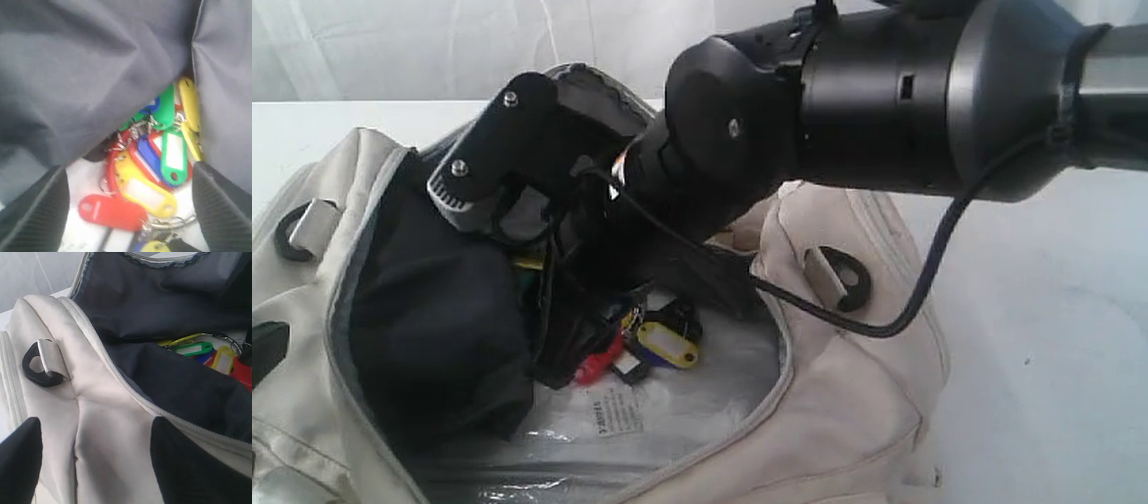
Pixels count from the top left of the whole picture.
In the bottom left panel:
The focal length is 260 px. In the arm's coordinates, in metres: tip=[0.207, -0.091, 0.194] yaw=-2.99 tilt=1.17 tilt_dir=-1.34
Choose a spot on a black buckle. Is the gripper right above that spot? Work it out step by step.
Black buckle: at (42, 363)
Spot straight below the gripper: (104, 463)
Offset right in the picture ≈ -0.046 m
Offset up in the picture ≈ 0.083 m
Picture right, in the arm's axes = (cos(yaw), sin(yaw)) = (cos(-2.99), sin(-2.99)) = (-0.989, -0.151)
Picture up, in the arm's axes = (-sin(yaw), cos(yaw)) = (0.151, -0.989)
Move = offset right × picture right + offset up × picture up = -0.046 × (-0.989, -0.151) + 0.083 × (0.151, -0.989) = (0.058, -0.075) m
Target = tip + move = (0.207, -0.091) + (0.058, -0.075) = (0.265, -0.166) m
Length of the move = √(0.058² + (-0.075)²) = 0.095 m
Lined up (within 0.02 m)? 0.095 ≥ 0.02, so no
